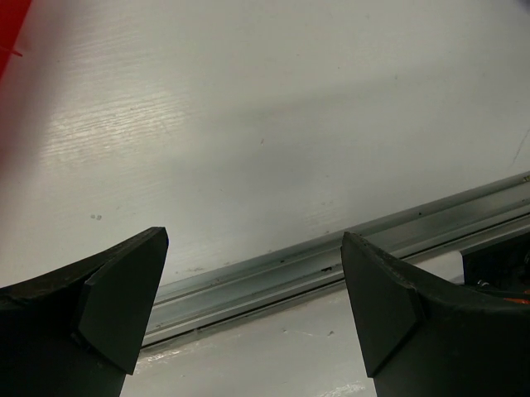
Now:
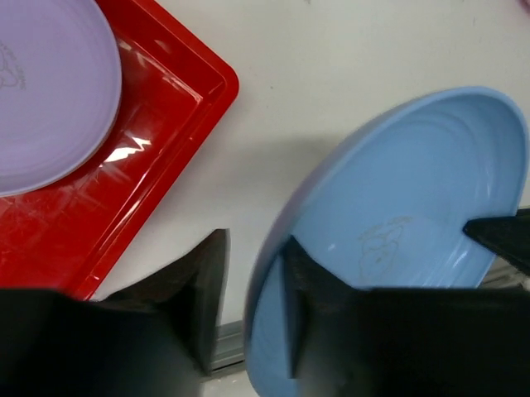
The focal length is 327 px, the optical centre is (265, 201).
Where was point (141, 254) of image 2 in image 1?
[11, 213]
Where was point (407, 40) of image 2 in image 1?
out of view
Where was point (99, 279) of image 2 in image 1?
out of view
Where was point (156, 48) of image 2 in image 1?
out of view
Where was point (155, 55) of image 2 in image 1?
out of view
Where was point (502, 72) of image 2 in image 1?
out of view
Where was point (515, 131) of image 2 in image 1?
out of view
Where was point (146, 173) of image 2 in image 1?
out of view
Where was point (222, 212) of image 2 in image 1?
[108, 146]
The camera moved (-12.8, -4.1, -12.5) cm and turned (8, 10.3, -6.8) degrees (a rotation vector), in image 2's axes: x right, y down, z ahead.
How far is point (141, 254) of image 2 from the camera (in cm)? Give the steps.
Same point in image 1: (11, 213)
Lens distortion: small
With the camera's turn undone = (11, 213) rotated by (-8, -10.3, 6.8) degrees = (-106, 225)
Shift in x = -106 − 141 = -247 px
Pixels from centre = -106 − 265 = -371 px
Depth = (focal length × move right − pixels from centre × move ahead) / shift = (327 × (-12.8) − (-371) × (-12.5)) / (-247) = (-4185.6 − 4637.5) / (-247) = -8823.1 / (-247) = 35.7 cm
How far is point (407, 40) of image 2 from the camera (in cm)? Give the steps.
Same point in image 1: out of view, so can't triangulate
Depth by eye ≈ 44.3 cm
